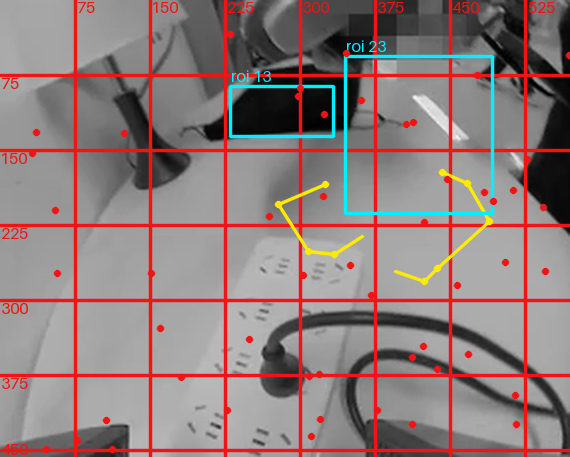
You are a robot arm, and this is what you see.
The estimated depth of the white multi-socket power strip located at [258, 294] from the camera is 8.7 inches.
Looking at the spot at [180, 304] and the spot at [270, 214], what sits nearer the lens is the spot at [180, 304].
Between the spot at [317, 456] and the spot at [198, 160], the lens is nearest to the spot at [317, 456].
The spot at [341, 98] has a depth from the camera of 19.9 inches.
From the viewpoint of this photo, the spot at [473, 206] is 11.4 inches away.
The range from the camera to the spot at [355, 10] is 4.9 inches.
